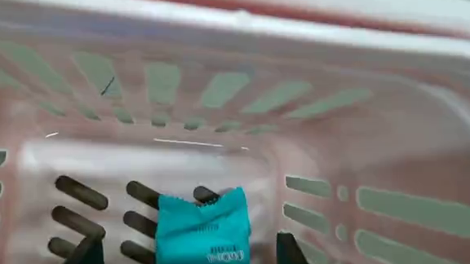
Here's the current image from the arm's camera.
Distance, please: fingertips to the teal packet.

1.6 cm, roughly.

